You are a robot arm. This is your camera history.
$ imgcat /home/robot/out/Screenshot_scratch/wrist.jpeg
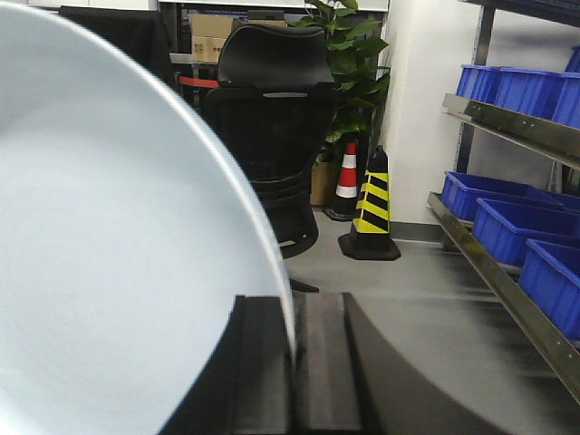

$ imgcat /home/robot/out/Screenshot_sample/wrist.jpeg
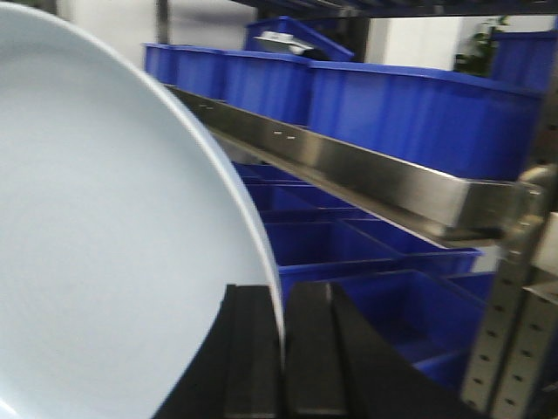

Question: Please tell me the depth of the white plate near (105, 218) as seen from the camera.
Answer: 15.4 centimeters

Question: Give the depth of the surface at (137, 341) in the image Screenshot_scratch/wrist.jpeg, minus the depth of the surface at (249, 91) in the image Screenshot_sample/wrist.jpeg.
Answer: -106.1 centimeters

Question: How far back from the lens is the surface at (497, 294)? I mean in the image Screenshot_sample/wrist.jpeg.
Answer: 71.6 centimeters

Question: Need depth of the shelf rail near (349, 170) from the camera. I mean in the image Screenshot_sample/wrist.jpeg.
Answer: 76.8 centimeters

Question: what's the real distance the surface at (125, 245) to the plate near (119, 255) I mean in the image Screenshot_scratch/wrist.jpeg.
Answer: 0.4 centimeters

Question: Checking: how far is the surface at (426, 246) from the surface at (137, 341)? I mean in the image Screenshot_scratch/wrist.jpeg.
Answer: 275.1 centimeters

